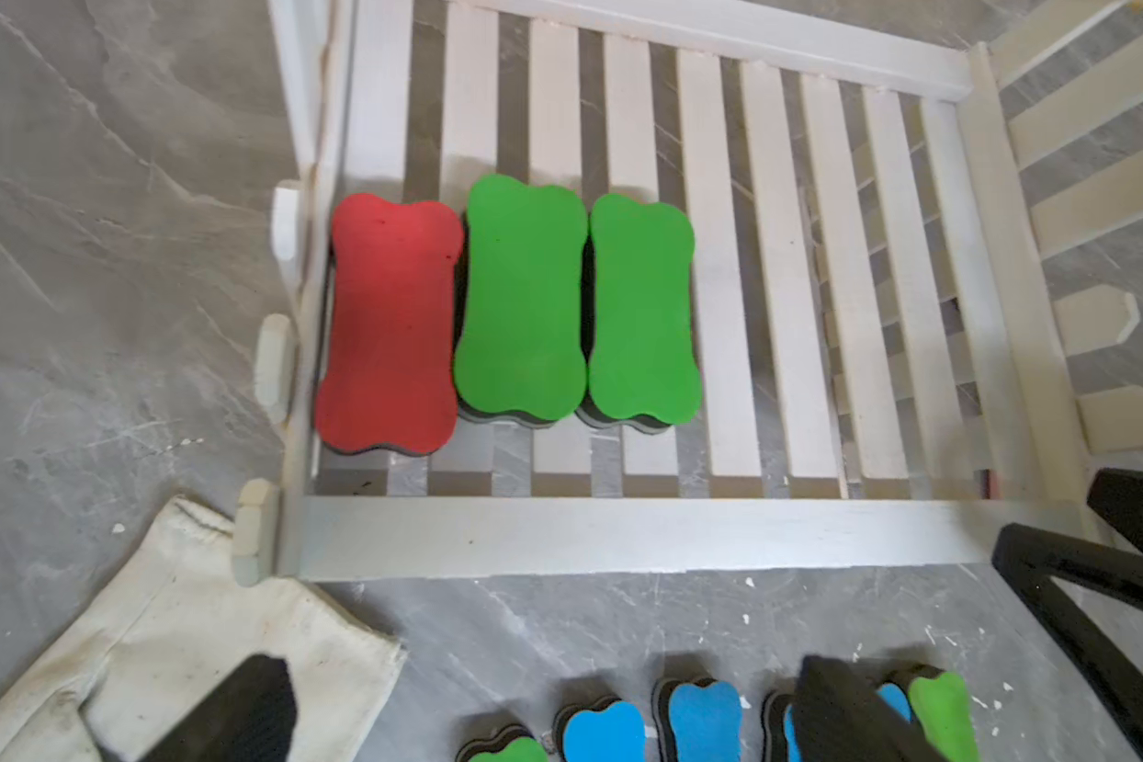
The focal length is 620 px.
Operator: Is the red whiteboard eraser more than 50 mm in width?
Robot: No.
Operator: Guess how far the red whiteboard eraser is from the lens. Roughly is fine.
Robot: 169 mm.
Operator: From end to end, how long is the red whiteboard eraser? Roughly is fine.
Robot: 66 mm.
